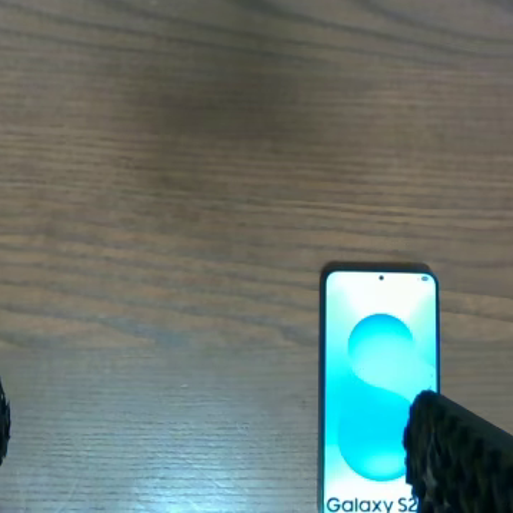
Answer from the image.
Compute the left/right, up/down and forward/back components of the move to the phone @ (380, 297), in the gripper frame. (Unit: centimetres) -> right: 10.9, down: 7.9 and forward: 17.9
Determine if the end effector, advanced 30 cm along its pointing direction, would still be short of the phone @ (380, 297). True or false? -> False
